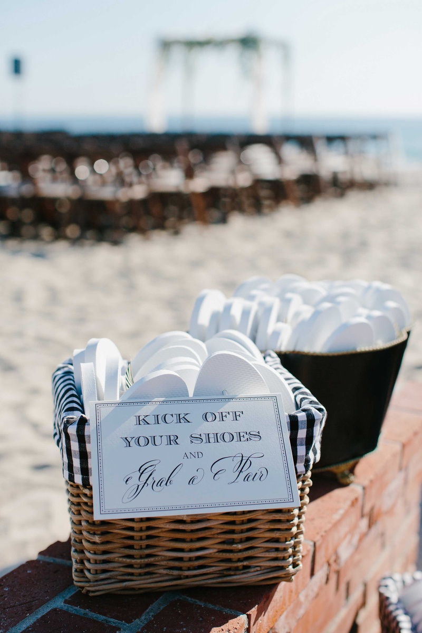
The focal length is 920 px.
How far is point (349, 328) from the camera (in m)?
1.321
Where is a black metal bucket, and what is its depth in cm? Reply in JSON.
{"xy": [348, 396], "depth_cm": 135.3}
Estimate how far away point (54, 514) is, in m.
1.708
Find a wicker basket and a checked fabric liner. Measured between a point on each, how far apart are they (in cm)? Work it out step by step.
Wicker basket: pixel (178, 535), depth ≈ 105.7 cm
Checked fabric liner: pixel (81, 434), depth ≈ 103.4 cm
Difference across the image ≈ 16.0 cm
Depth difference = 105.7 − 103.4 = 2.3 cm
Distance = √(difference across the image² + depth difference²) = √(16.0² + 2.3²) = 16.2 cm
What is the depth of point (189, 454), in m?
1.037
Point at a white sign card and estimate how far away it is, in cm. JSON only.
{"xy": [191, 457], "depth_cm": 103.7}
